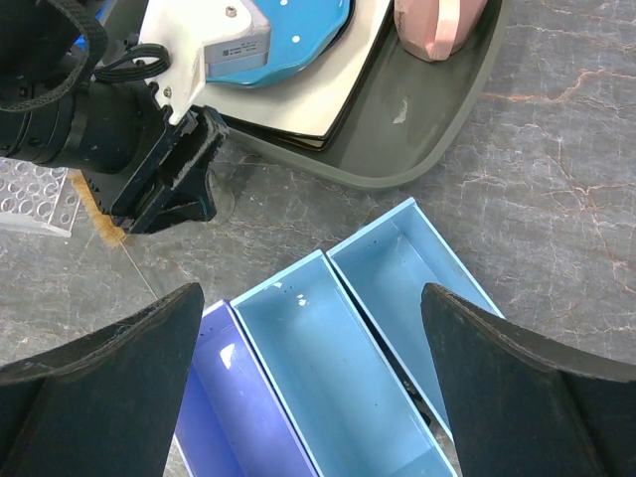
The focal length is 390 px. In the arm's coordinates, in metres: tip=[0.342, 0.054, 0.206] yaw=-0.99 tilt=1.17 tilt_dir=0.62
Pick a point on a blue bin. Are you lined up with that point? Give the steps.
Blue bin: at (359, 424)
Where the gripper would land if lowered straight down: (335, 329)
Offset right in the picture ~ 0.017 m
Offset up in the picture ~ -0.074 m
Picture right, in the arm's axes = (cos(yaw), sin(yaw)) = (cos(-0.99), sin(-0.99)) = (0.549, -0.836)
Picture up, in the arm's axes = (-sin(yaw), cos(yaw)) = (0.836, 0.549)
Move = offset right * picture right + offset up * picture up = 0.017 * (0.549, -0.836) + (-0.074) * (0.836, 0.549) = (-0.053, -0.055) m
Goal = tip + move = (0.342, 0.054) + (-0.053, -0.055) = (0.289, -0.001) m
Length of the move = sqrt((-0.053)**2 + (-0.055)**2) = 0.076 m
Lined up (within 0.02 m)? 0.076 >= 0.02, so no
